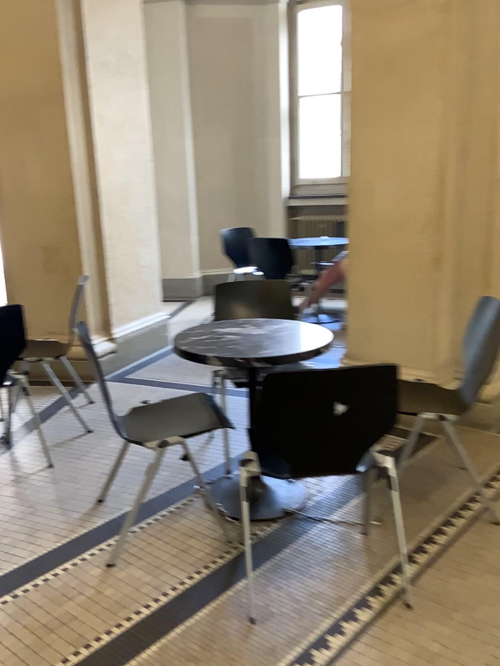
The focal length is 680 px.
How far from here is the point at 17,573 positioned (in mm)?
2353

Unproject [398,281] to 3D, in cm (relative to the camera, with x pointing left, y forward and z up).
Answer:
(-78, 358, 27)

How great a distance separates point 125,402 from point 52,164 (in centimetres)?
166

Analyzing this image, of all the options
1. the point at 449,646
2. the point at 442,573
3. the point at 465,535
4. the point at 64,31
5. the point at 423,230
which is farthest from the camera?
the point at 64,31

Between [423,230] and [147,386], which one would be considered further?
[147,386]

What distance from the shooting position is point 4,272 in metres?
4.74

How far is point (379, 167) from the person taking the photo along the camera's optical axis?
3.52m

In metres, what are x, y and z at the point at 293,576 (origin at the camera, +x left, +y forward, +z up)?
(-0.15, 2.32, -0.84)

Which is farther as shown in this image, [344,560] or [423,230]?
[423,230]

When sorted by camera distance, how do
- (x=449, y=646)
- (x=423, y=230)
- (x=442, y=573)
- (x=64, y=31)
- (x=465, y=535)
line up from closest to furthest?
(x=449, y=646), (x=442, y=573), (x=465, y=535), (x=423, y=230), (x=64, y=31)

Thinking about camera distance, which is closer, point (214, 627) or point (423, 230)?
point (214, 627)

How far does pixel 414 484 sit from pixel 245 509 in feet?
3.16

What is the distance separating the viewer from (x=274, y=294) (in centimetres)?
347

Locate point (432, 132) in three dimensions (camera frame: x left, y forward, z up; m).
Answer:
(-0.88, 3.29, 0.97)

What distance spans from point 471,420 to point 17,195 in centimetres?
321

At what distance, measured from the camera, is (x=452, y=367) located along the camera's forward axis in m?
3.57

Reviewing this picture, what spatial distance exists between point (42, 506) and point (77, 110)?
2.68 meters

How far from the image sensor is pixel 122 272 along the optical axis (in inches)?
193

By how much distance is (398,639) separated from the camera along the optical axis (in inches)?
78.6

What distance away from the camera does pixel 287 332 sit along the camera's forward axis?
2775mm

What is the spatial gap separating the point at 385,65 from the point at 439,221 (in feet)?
2.67

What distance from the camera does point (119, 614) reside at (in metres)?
2.14

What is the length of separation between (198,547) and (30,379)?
243 cm
